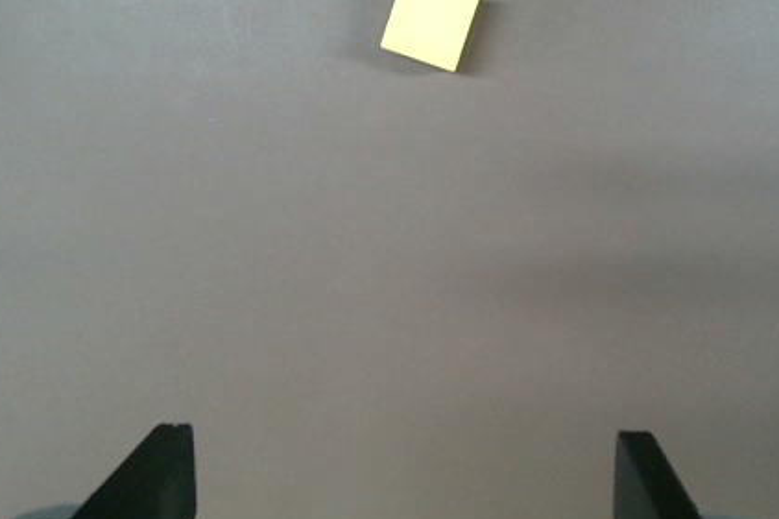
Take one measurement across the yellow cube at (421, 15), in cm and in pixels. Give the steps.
Real span ≈ 5.7 cm
Endpoints: (394, 7), (467, 31)
Apparent span = √((467 − 394)² + (31 − 7)²) = 77 px
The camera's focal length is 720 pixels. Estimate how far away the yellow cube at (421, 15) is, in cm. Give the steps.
Depth = focal length × real span / apparent span = 720 × 5.7 / 77 = 53.3 cm
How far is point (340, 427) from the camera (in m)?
0.647
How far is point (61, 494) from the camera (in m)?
0.652
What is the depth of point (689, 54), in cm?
59.8
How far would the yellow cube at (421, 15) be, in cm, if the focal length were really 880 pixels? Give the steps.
Depth = focal length × real span / apparent span = 880 × 5.7 / 77 = 65.1 cm
